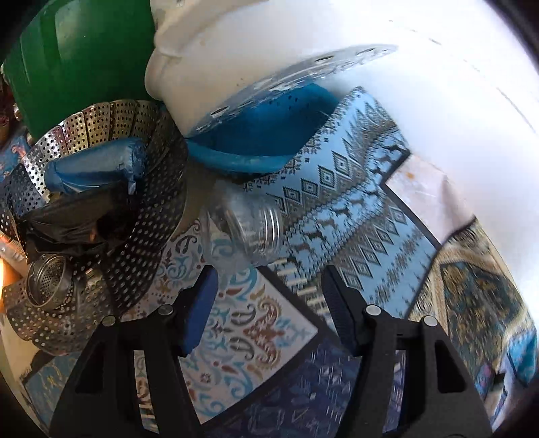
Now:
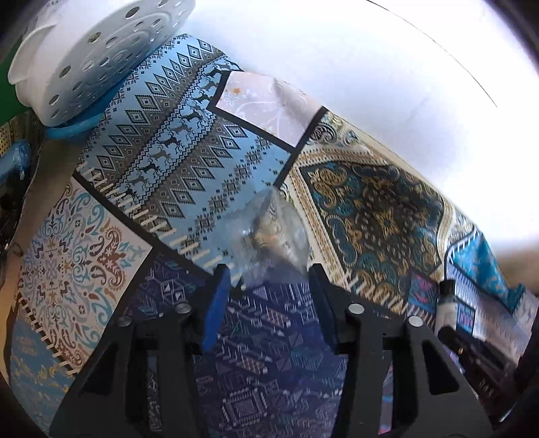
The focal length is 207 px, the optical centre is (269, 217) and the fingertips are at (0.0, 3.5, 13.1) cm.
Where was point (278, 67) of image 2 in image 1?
[448, 163]
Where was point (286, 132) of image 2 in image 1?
[438, 227]
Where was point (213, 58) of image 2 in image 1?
[388, 128]
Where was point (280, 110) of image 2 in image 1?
[440, 206]
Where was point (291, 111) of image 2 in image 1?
[449, 211]
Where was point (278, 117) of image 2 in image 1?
[436, 212]
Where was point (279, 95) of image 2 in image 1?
[445, 193]
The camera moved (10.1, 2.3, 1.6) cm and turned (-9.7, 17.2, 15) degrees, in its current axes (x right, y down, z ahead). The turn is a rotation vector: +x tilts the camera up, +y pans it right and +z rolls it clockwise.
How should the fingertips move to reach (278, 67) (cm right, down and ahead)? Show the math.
Same point in image 1: (448, 163)
Lens distortion: too large to triangulate
Depth by eye ≈ 16.7 cm
Right of the camera ≈ 0.9 cm
Down from the camera ≈ -14.9 cm
Offset = (right, down, depth) − fingertips = (0.9, -14.9, 16.7) − (0.0, 3.5, 13.1) = (0.9, -18.4, 3.6) cm
Between the fingers? no
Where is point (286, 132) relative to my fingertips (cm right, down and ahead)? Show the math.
Same point in image 1: (438, 227)
Lens distortion: too large to triangulate
Depth by eye ≈ 18.2 cm
Right of the camera ≈ 1.6 cm
Down from the camera ≈ -8.0 cm
Offset = (right, down, depth) − fingertips = (1.6, -8.0, 18.2) − (0.0, 3.5, 13.1) = (1.6, -11.5, 5.1) cm
Between the fingers? no
